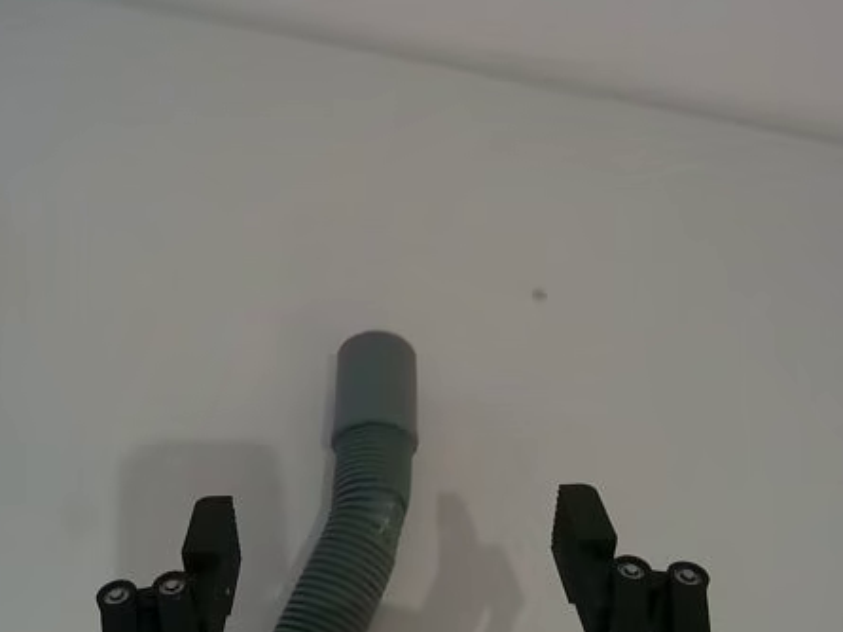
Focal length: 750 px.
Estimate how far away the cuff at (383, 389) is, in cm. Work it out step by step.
Real span ≈ 2.6 cm
Edges: (336, 389), (415, 389)
Span in the image = 415 - 336 = 79 px
Distance from the camera = focal length · real span / span in the image = 750 · 2.6 / 79 = 24.7 cm
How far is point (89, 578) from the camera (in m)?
0.23
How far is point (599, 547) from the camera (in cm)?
16.1
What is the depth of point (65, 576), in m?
0.23
